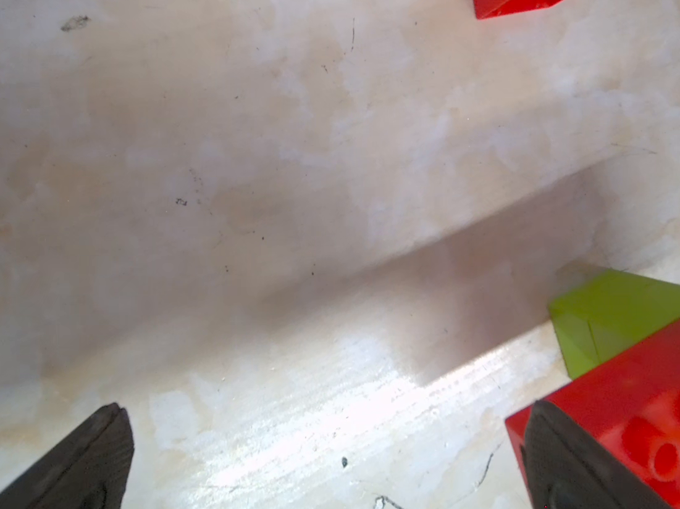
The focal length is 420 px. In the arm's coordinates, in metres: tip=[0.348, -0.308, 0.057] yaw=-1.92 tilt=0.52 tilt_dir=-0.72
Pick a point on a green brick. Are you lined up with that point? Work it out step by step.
Green brick: pixel (606, 315)
Where the gripper would land: (293, 357)
Offset right in the picture ~ 0.105 m
Offset up in the picture ~ 0.013 m
Picture right, in the arm's axes = (cos(yaw), sin(yaw)) = (cos(-1.92), sin(-1.92)) = (-0.342, -0.940)
Picture up, in the arm's axes = (-sin(yaw), cos(yaw)) = (0.940, -0.342)
Move = offset right * picture right + offset up * picture up = 0.105 * (-0.342, -0.940) + 0.013 * (0.940, -0.342) = (-0.024, -0.103) m
Target = tip + move = (0.348, -0.308) + (-0.024, -0.103) = (0.324, -0.411) m
Distance to move = sqrt((-0.024)**2 + (-0.103)**2) = 0.106 m
Lined up (within 0.02 m)? 0.106 >= 0.02, so no
